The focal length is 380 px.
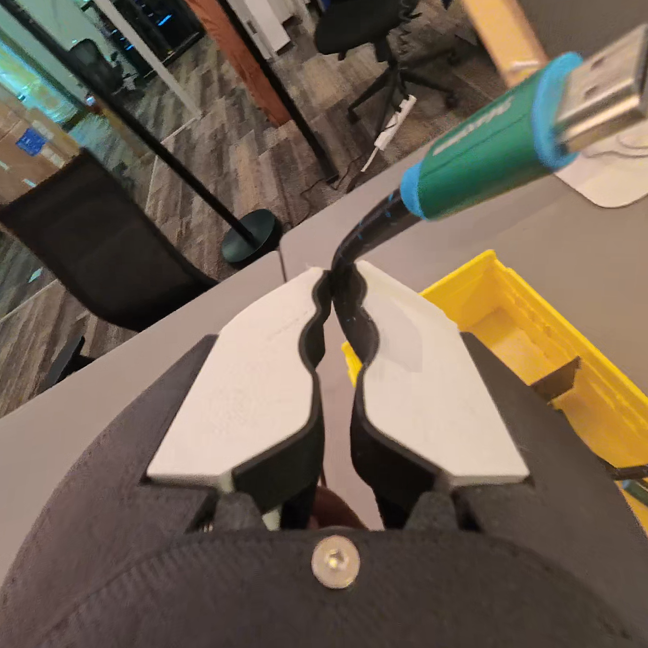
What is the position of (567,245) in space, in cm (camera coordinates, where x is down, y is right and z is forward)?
(-10.5, 32.1, 47.7)

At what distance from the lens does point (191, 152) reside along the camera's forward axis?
340.9cm

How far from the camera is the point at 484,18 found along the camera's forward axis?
0.377 m

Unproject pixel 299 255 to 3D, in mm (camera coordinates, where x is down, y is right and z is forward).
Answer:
(-144, -47, 760)

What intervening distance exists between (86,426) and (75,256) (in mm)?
516

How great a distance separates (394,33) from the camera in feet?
8.219

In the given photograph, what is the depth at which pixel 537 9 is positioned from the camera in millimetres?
362

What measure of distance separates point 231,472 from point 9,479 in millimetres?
1161

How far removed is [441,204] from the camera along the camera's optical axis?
6.6 centimetres

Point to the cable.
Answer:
(368, 226)

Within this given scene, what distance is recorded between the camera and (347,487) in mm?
489

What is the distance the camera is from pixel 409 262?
0.603 meters

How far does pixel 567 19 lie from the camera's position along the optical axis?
35.8cm

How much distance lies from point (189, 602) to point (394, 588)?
0.025 m
